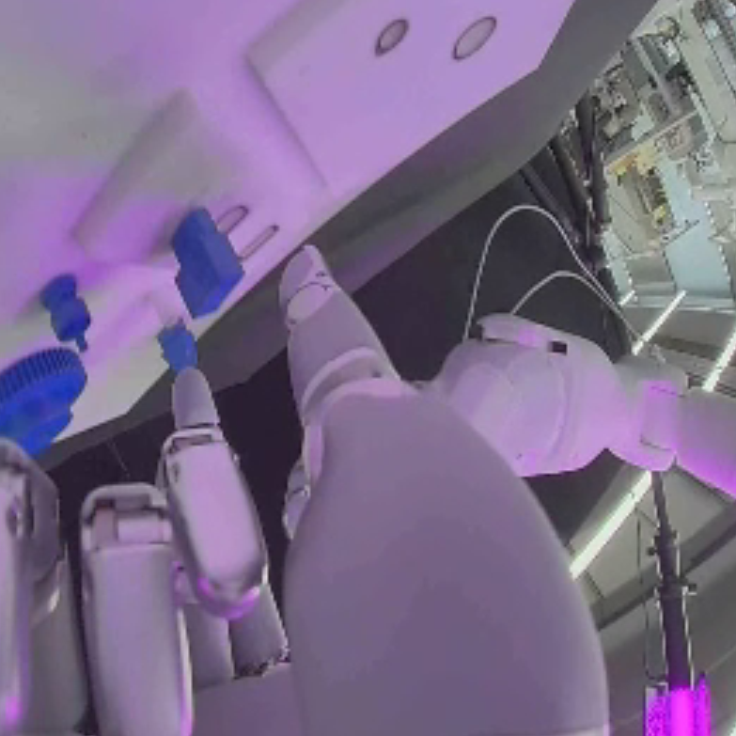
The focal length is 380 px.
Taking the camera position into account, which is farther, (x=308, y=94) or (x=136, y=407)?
(x=136, y=407)

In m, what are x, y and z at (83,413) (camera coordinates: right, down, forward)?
(-0.195, 0.019, 0.214)

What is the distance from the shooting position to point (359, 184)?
22.6cm

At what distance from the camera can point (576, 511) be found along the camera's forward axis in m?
1.354

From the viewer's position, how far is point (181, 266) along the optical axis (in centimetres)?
12.0

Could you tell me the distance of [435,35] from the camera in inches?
4.90

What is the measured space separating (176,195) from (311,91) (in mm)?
51

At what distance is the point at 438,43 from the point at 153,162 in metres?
0.109

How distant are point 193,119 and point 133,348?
0.148 metres

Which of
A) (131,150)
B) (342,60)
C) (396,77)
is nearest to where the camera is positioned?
(131,150)

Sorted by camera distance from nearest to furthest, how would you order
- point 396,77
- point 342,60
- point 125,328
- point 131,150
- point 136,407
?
point 131,150
point 342,60
point 396,77
point 125,328
point 136,407

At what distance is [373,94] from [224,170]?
2.48 inches

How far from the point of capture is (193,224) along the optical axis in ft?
0.392

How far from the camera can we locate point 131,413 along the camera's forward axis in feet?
1.027

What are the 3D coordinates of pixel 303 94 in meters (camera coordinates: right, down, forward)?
(-0.018, -0.071, 0.112)

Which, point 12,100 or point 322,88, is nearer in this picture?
point 12,100

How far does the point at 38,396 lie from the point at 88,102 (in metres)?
0.109

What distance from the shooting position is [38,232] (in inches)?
3.06

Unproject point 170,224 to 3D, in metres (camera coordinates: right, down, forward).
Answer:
(-0.066, -0.042, 0.117)

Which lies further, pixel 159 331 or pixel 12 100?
pixel 159 331

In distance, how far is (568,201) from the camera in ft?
2.313

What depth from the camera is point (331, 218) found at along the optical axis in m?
0.252

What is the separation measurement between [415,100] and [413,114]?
0.013 meters
